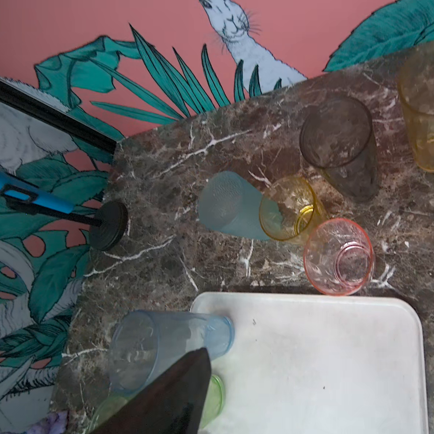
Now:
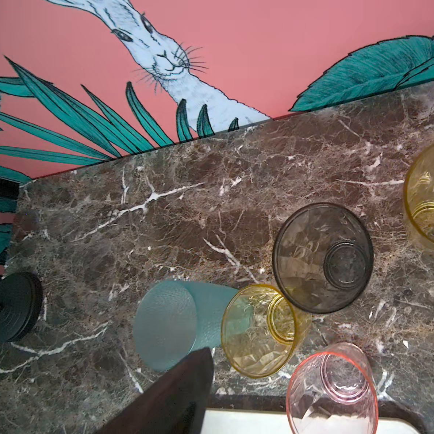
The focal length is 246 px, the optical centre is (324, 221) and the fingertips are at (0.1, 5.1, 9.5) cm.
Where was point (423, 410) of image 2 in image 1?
[418, 296]
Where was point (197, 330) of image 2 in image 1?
[242, 208]
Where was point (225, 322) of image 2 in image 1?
[262, 205]
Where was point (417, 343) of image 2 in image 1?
[416, 243]
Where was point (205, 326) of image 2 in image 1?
[248, 208]
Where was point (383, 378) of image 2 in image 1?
[386, 271]
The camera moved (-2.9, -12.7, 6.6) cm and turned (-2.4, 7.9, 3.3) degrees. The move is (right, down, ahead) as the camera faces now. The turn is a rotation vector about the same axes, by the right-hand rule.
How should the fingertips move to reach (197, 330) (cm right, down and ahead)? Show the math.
Same point in image 1: (242, 208)
Lens distortion: small
With the camera's turn undone = (242, 208) rotated by (2.4, -7.9, -3.3) degrees = (201, 203)
Disparity in y = 203 - 330 = -127 px
Pixels from centre = 203 - 221 = -18 px
Depth = (focal length · move down - pixels from centre · move ahead) / disparity = (246 · (-12.7) - (-18) · 6.6) / (-127) = (-3124.2 - (-118.8)) / (-127) = -3005.4 / (-127) = 23.7 cm
Right of the camera ≈ -12.4 cm
Down from the camera ≈ 9.7 cm
Offset = (right, down, depth) - fingertips = (-12.4, 9.7, 23.7) - (0.1, 5.1, 9.5) = (-12.5, 4.6, 14.2) cm
Between the fingers? no
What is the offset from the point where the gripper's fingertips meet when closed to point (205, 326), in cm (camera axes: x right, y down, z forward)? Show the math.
Same point in image 1: (248, 208)
Lens distortion: small
With the camera's turn undone = (248, 208) rotated by (2.4, -7.9, -3.3) degrees = (208, 202)
Disparity in y = 202 - 326 = -124 px
Pixels from centre = 202 - 221 = -19 px
Depth = (focal length · move down - pixels from centre · move ahead) / disparity = (246 · (-12.7) - (-19) · 6.6) / (-124) = (-3124.2 - (-125.4)) / (-124) = -2998.8 / (-124) = 24.2 cm
Right of the camera ≈ -11.7 cm
Down from the camera ≈ 9.6 cm
Offset = (right, down, depth) - fingertips = (-11.7, 9.6, 24.2) - (0.1, 5.1, 9.5) = (-11.8, 4.5, 14.7) cm
Between the fingers? no
